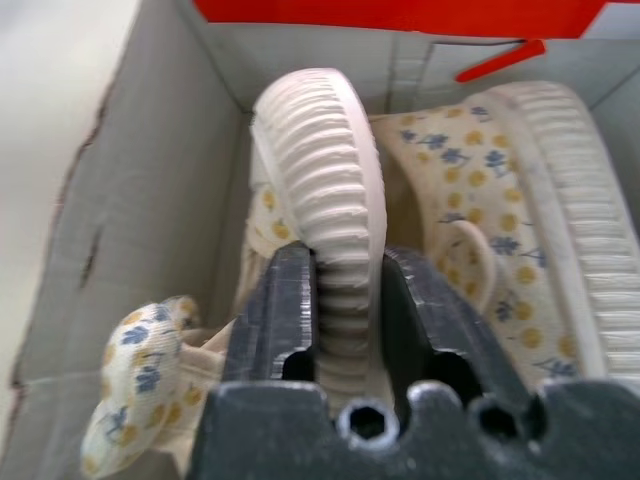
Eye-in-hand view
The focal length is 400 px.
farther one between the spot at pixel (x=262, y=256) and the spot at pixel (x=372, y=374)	the spot at pixel (x=262, y=256)
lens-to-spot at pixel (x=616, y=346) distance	9.5 cm
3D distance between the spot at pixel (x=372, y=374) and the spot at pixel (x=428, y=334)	3.1 cm
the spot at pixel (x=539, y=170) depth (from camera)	11.5 cm
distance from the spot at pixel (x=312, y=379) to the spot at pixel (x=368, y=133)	5.5 cm
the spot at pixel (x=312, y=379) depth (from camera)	6.2 cm
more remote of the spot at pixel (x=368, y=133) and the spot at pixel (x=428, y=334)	the spot at pixel (x=368, y=133)
